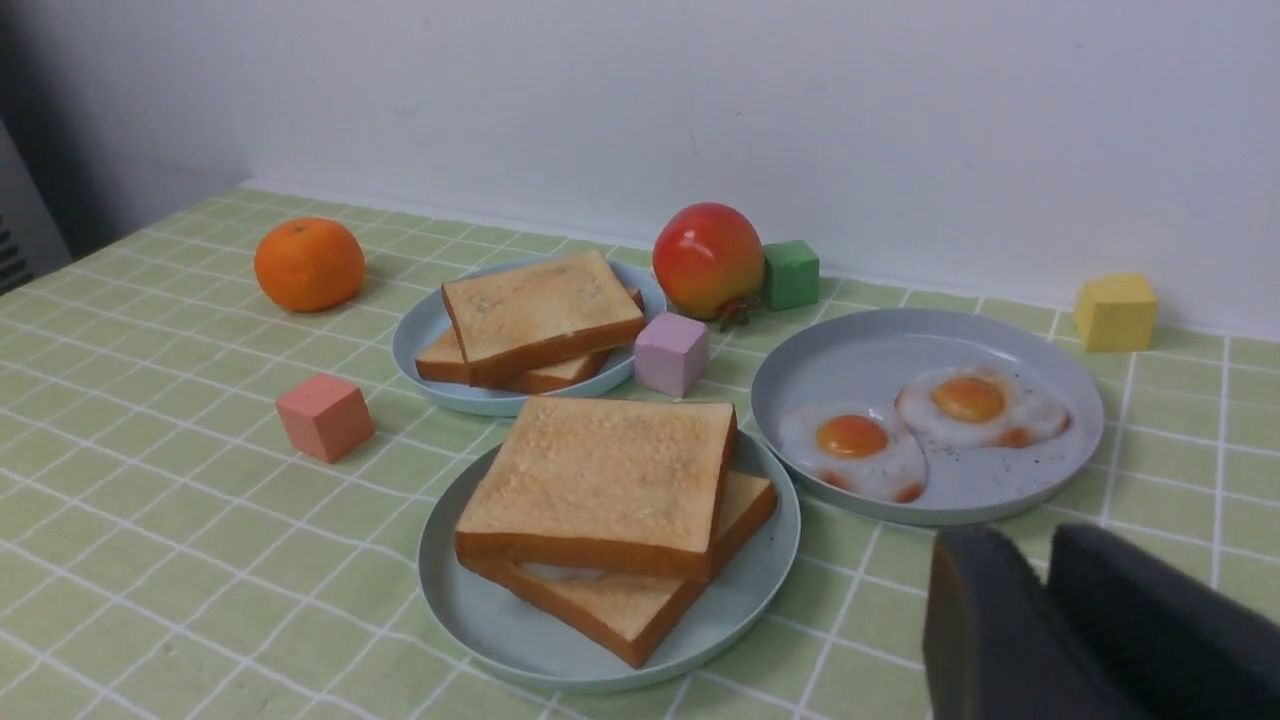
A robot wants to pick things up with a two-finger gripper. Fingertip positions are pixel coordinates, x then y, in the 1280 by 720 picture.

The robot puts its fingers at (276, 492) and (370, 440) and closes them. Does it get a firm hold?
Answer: No

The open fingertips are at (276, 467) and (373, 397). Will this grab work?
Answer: Yes

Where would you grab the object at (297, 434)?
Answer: [[276, 427], [387, 433]]

